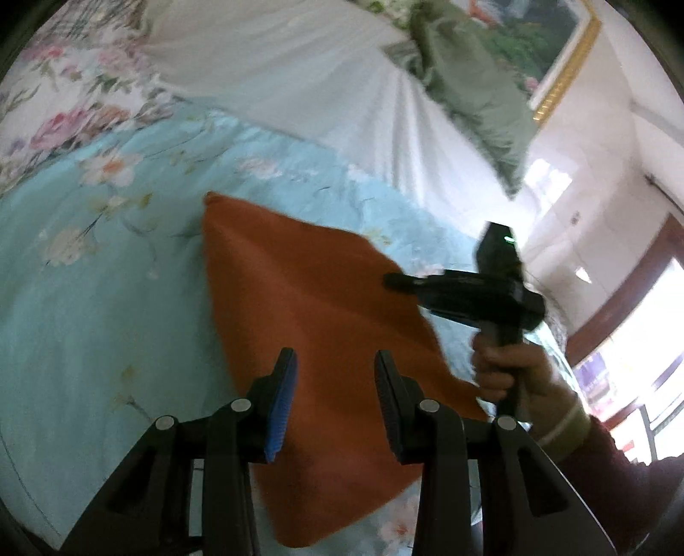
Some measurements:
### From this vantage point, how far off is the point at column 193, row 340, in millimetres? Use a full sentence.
The camera is separated from the point at column 193, row 340 by 181 millimetres.

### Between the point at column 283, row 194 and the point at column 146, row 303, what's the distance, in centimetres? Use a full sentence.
Measured point to point, the point at column 283, row 194 and the point at column 146, row 303 are 26.8 centimetres apart.

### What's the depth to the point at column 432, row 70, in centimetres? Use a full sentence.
The distance between the lens and the point at column 432, row 70 is 41.0 centimetres.

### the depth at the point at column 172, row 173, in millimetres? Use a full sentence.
In this image, the depth of the point at column 172, row 173 is roughly 281 millimetres.

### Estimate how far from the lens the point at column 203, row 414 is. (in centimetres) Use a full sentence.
The point at column 203, row 414 appears at a camera distance of 14.9 centimetres.

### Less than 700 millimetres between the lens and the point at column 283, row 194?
yep

